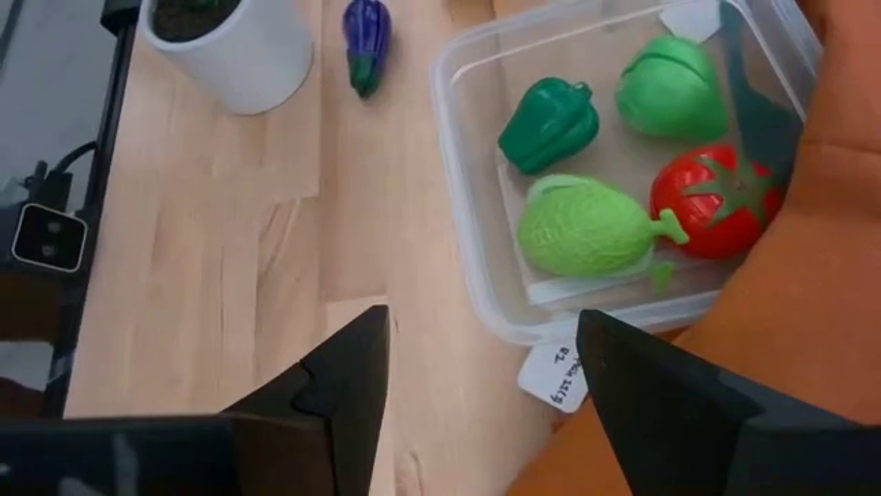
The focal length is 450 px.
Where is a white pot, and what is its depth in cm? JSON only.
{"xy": [245, 61], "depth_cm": 30.9}
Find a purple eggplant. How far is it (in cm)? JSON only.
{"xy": [355, 22], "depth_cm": 31.6}
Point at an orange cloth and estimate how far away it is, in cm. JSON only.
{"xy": [788, 331], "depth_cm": 15.5}
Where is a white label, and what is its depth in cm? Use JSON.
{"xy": [552, 380], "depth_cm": 22.7}
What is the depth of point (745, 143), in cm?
24.5
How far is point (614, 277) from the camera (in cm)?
24.4
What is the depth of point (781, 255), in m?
0.16
